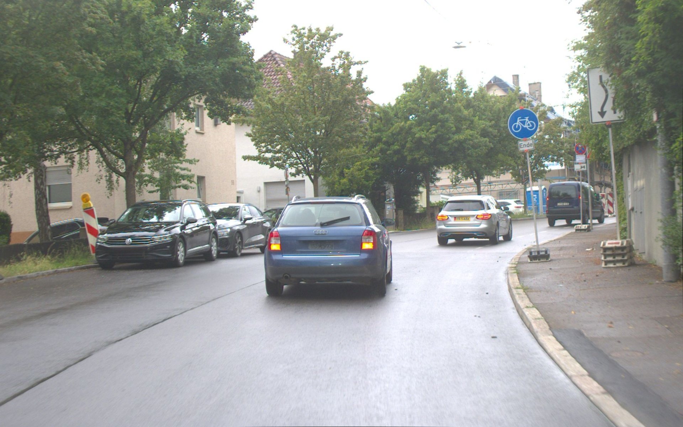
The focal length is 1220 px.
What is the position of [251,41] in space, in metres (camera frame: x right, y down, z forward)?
(-2.34, -4.45, 32.45)

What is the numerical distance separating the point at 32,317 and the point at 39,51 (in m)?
10.0

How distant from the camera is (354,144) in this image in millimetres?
49794

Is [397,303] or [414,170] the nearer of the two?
[397,303]

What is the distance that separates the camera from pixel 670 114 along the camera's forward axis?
53.7ft

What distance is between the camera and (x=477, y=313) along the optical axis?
1462cm

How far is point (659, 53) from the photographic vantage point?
14932 mm

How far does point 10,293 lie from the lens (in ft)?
63.9

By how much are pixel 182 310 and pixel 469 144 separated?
43.6 m

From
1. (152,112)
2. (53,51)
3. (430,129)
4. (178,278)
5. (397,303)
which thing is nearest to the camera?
(397,303)

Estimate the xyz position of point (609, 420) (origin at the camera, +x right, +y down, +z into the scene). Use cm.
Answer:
(176, 136, 791)

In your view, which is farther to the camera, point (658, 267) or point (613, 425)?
point (658, 267)

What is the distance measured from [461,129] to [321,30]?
39.1 feet

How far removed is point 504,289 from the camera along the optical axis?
18.5m

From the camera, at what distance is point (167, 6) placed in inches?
1301

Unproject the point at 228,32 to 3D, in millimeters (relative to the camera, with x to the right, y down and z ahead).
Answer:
(-2900, -4582, 31831)

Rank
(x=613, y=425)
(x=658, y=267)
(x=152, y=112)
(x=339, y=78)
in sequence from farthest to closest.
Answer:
(x=339, y=78) → (x=152, y=112) → (x=658, y=267) → (x=613, y=425)

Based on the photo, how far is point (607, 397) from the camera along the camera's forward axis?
8608 mm

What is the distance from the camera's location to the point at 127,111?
1172 inches

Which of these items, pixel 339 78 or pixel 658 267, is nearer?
pixel 658 267

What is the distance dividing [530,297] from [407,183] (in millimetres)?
45412

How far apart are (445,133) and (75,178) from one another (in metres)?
19.0

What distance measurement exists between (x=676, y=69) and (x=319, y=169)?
34.0m
